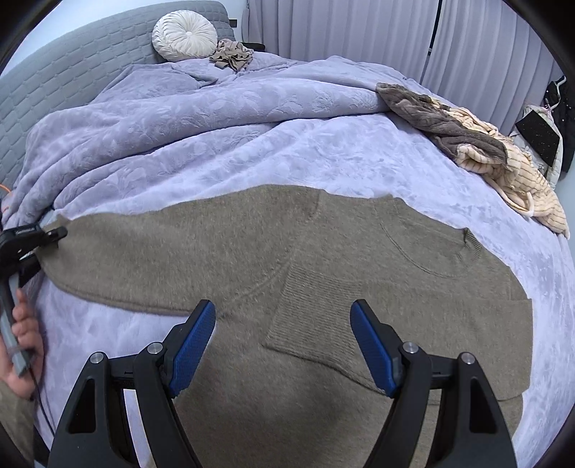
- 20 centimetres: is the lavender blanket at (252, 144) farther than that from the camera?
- Yes
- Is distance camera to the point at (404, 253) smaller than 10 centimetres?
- No
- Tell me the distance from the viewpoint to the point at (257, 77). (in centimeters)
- 73.0 centimetres
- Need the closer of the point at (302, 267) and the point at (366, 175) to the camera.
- The point at (302, 267)
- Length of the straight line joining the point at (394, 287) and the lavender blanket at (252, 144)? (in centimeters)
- 29.8 centimetres
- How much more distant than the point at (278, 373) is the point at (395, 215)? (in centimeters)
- 9.9 centimetres
